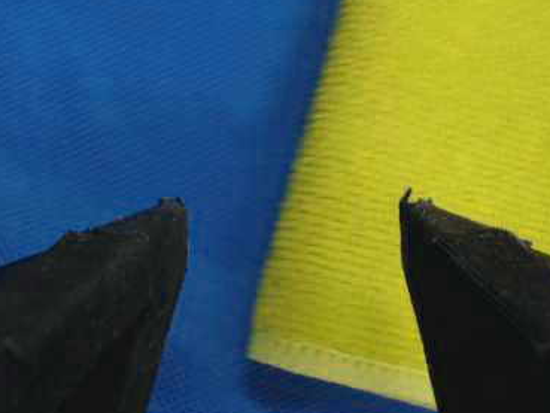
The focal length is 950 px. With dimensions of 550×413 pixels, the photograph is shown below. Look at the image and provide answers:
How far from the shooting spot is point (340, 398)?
0.637 feet

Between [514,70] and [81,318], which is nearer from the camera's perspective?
[81,318]

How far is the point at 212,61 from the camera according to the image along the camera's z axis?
201mm

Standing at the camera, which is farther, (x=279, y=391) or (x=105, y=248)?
(x=279, y=391)

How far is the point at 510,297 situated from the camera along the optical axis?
0.110m

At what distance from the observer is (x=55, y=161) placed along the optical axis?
0.197 metres

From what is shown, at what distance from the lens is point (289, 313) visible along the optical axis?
184 millimetres

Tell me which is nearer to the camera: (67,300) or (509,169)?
(67,300)

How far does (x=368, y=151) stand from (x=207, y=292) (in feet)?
0.146

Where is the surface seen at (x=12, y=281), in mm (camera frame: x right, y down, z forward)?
(-32, 9, 115)

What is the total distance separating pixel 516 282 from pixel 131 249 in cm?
5.1

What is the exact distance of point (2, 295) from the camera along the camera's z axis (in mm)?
109

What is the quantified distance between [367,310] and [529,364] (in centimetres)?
8.2

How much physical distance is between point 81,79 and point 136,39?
14 millimetres

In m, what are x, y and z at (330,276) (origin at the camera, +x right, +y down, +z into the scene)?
(0.011, 0.014, 0.183)

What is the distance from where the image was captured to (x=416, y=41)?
0.192 meters

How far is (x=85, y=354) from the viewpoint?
110 mm

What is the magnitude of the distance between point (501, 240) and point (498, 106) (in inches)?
2.41

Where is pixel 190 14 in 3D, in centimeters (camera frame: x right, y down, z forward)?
(-1.8, -4.1, 20.1)

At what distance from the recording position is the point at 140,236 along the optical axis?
0.137m

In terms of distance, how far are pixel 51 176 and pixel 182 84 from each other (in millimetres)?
33
